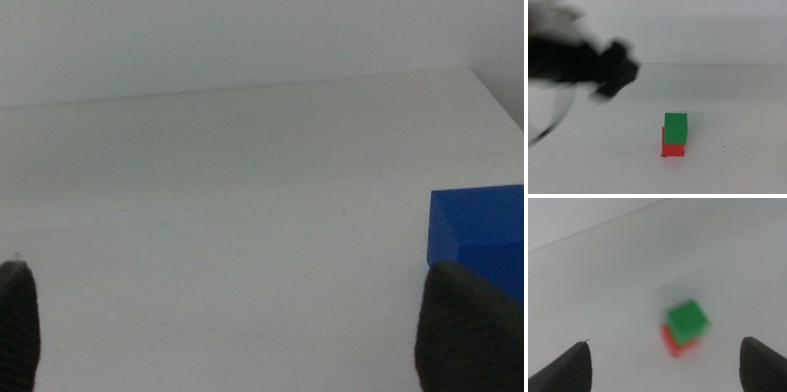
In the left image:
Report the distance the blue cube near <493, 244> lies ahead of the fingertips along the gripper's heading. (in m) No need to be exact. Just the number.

0.17

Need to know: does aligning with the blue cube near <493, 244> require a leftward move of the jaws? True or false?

False.

